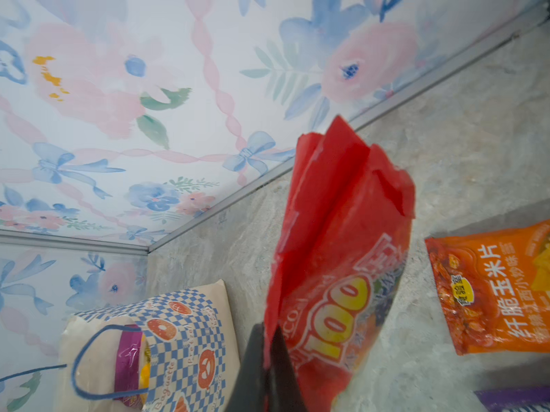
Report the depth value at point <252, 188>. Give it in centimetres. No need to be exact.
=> 61 cm or so.
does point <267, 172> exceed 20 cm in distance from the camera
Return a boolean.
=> True
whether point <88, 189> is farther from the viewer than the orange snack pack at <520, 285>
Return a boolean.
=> True
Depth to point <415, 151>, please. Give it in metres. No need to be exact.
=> Around 0.37 m.
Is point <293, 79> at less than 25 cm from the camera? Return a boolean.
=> False
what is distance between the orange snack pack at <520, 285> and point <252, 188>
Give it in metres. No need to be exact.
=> Around 0.49 m.
